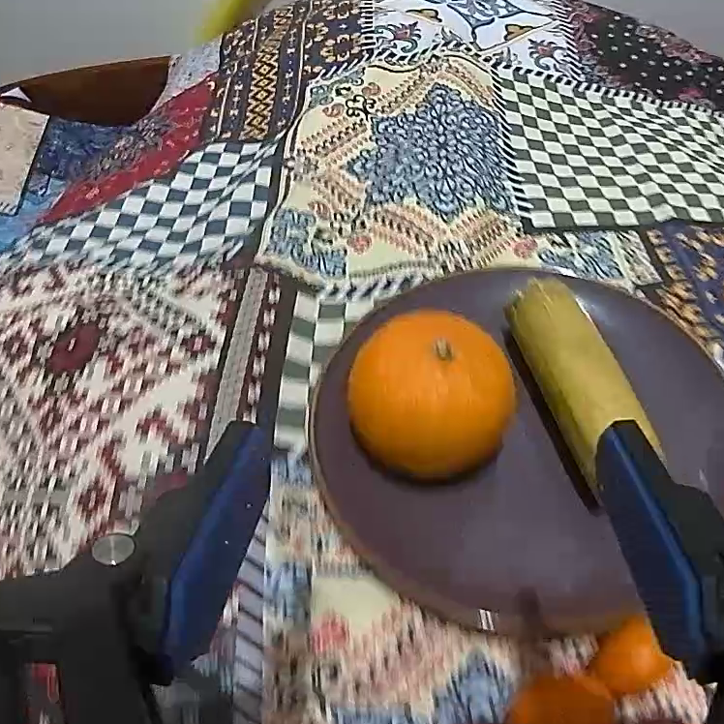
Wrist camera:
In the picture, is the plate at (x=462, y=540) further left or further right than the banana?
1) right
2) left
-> 2
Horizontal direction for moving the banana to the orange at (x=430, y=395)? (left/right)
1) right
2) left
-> 2
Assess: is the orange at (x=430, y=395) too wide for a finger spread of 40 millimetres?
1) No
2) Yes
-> 2
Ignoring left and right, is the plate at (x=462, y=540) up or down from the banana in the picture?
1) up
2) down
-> 2
